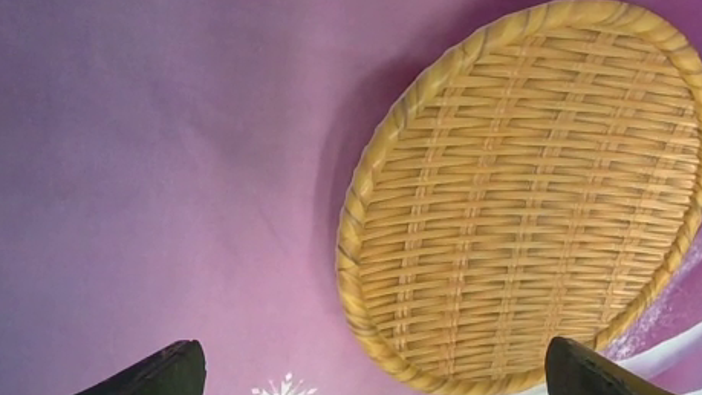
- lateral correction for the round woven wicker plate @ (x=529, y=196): 2.6 in right
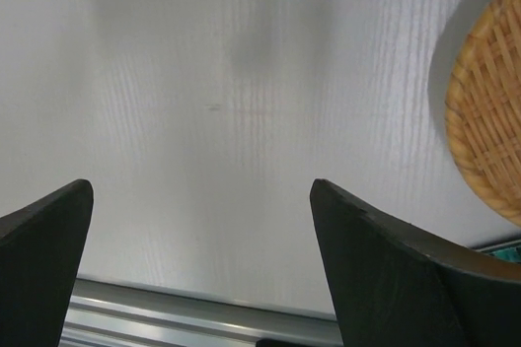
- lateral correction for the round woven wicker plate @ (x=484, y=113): 6.0 in right
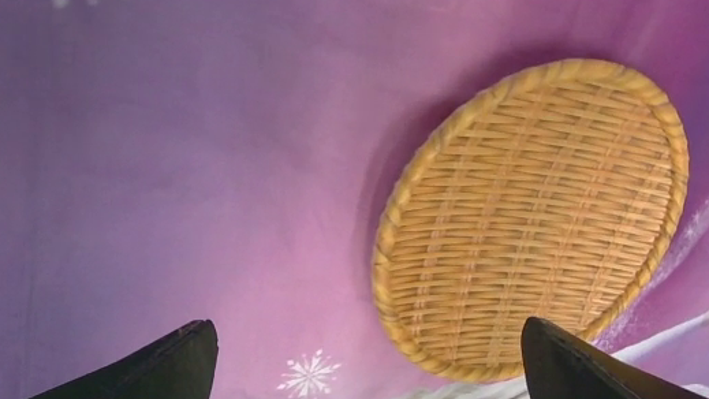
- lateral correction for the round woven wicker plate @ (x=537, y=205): 3.4 in right
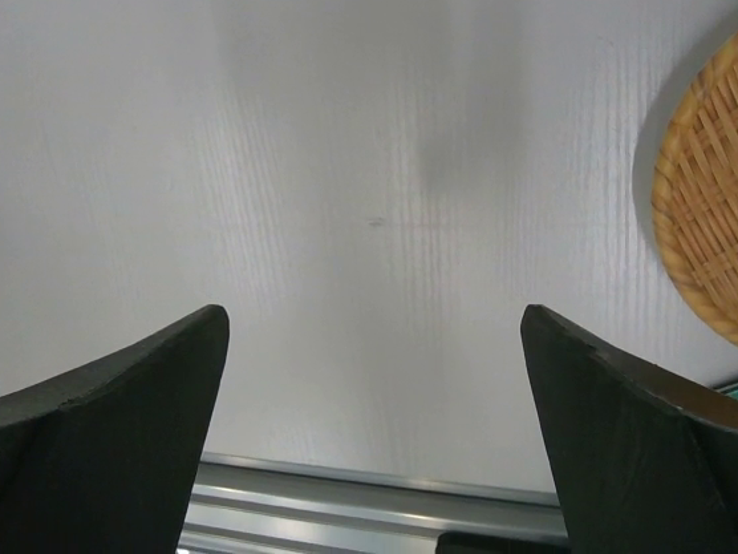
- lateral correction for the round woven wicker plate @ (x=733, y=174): 6.2 in right
